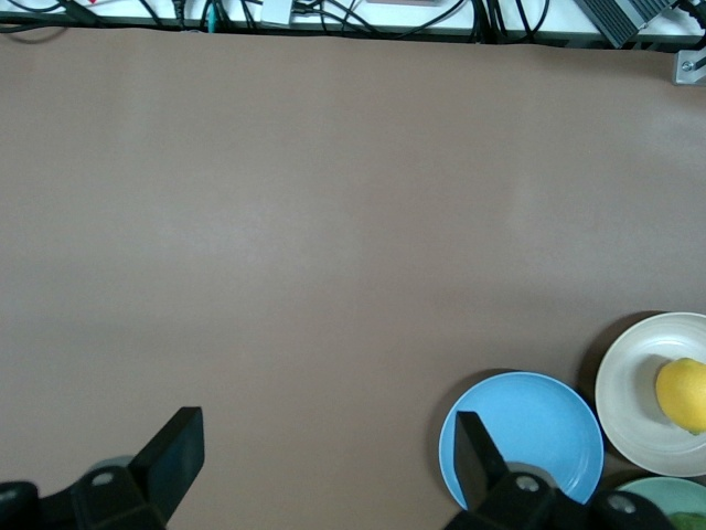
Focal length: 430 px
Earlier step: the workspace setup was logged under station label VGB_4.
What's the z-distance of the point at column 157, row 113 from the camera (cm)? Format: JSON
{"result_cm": 57}
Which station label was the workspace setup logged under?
The workspace setup was logged under station label VGB_4.
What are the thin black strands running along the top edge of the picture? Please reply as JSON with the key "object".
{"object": "cables"}
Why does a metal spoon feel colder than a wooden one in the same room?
Metal conducts heat away from your hand faster than wood does.
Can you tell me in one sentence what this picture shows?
Two black gripper fingers reach over a plain beige-brown surface, with a blue plate, a white plate holding a lemon, and part of a pale green plate at the lower right.
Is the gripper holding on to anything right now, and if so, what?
Nothing, its jaws are open.
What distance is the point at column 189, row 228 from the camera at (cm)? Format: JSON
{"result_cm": 56}
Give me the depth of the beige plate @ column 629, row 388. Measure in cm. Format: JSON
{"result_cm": 52}
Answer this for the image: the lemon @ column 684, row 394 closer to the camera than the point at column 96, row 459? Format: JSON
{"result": true}
